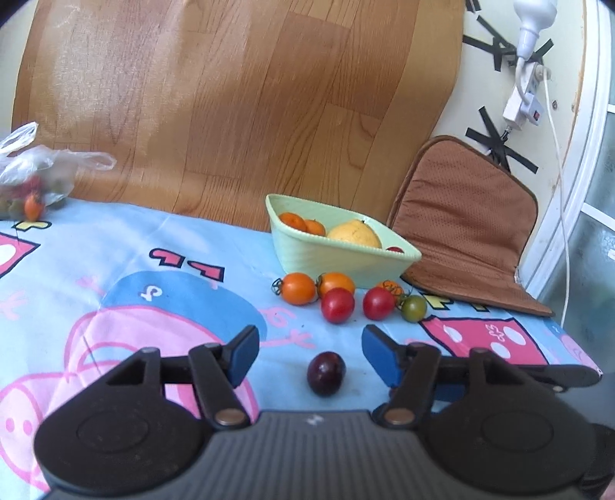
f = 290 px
<question>I need to know: is the point at [345, 246] over 20 centimeters from the camera?</question>
<answer>Yes.</answer>
<question>the cartoon tablecloth located at [115, 245] further than 40 centimeters from cam</question>
<answer>No.</answer>
<question>Estimate how far from the lens the point at [427, 115] is. Round it. Use a full sentence.</question>
<answer>From the viewpoint of this photo, the point at [427, 115] is 37 centimeters away.</answer>
<question>Which is more close to camera, the point at [306, 477] or the point at [125, 343]? Use a full sentence.</question>
<answer>Comparing the point at [306, 477] and the point at [125, 343], the smaller distance from the camera belongs to the point at [306, 477].</answer>
<question>what depth is the point at [378, 57] at
Round it. Tell me briefly.</question>
<answer>The point at [378, 57] is at a depth of 31 centimeters.</answer>
<question>whats closer to the camera the point at [221, 153] or the point at [84, 243]
Use a full sentence.</question>
<answer>Of the point at [221, 153] and the point at [84, 243], the one in front from the camera's view is the point at [84, 243].</answer>
<question>Give an estimate of the distance between the cartoon tablecloth located at [115, 245] and the point at [378, 57]. Round it. Use a full sentence.</question>
<answer>The direct distance between the cartoon tablecloth located at [115, 245] and the point at [378, 57] works out to 40 centimeters.</answer>
